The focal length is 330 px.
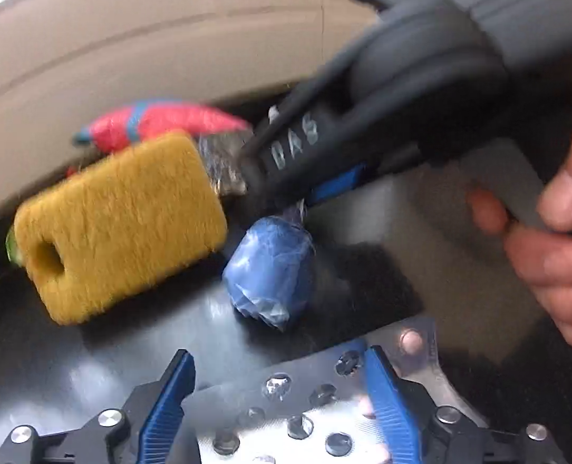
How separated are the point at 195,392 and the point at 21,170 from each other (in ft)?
0.60

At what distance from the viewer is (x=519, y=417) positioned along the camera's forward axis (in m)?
0.10

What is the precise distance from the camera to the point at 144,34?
175mm

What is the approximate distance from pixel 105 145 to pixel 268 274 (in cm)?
11.1

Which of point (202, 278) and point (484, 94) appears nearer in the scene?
point (484, 94)

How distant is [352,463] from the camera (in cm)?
9.7

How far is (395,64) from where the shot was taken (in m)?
0.07

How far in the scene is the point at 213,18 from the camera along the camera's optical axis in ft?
0.65

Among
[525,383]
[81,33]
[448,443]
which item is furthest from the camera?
[81,33]

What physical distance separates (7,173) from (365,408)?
24.9 cm

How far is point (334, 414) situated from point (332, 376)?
0.02 meters

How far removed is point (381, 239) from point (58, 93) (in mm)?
224

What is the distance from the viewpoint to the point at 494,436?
0.201 feet

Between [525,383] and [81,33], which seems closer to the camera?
[525,383]

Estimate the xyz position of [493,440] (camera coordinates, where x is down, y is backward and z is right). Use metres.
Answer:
(0.053, -0.060, 0.057)

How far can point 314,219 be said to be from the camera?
0.20m

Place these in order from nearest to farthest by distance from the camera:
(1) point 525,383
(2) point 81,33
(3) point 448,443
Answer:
(3) point 448,443, (1) point 525,383, (2) point 81,33

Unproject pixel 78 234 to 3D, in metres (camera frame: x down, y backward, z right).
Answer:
(-0.001, -0.127, -0.094)

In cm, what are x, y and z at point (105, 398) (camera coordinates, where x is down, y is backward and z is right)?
(7.1, -11.3, -8.0)

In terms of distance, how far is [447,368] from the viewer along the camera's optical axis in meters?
0.13

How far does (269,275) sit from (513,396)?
0.429 feet

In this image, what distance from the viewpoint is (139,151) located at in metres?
0.14
